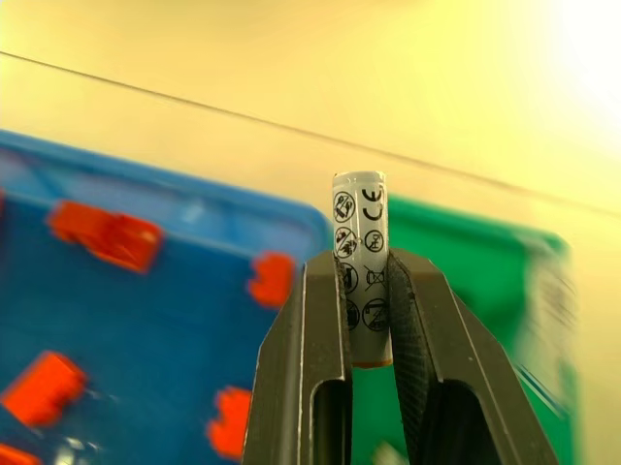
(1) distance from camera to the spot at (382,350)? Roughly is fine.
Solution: 89 mm
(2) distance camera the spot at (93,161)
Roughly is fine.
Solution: 213 mm
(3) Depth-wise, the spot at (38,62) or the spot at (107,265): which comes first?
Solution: the spot at (107,265)
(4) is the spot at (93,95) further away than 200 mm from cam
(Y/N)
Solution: Y
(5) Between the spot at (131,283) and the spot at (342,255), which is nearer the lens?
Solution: the spot at (342,255)
